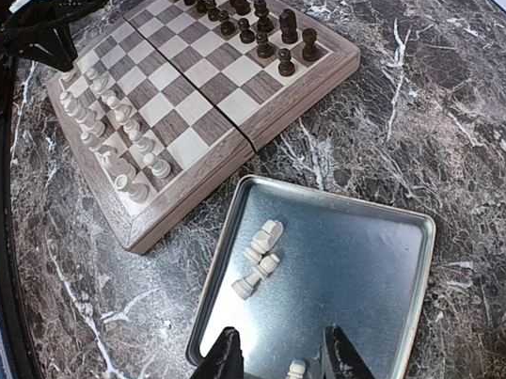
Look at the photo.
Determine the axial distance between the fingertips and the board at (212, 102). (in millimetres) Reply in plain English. The approach depth from the fingertips to the board at (212, 102) is about 232 millimetres.
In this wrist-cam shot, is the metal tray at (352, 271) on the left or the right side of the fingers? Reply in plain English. In this image, the metal tray at (352, 271) sits on the gripper's right.
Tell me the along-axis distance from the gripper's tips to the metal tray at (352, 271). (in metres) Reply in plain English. Only counting the approach direction, the metal tray at (352, 271) is forward of the fingertip plane by 0.127 metres.
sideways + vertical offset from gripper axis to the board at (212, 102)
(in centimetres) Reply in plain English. In the end effector's frame, pointing the fingers straight at the board at (212, 102) calls for a shift of 6.5 centimetres to the left and 2.5 centimetres up.
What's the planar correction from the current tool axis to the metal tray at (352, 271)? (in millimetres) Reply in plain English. To center the metal tray at (352, 271) on the tool axis, the gripper moves 56 millimetres to the right and 85 millimetres down.
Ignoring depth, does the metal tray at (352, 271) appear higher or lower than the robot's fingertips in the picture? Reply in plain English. The metal tray at (352, 271) is higher in the picture.
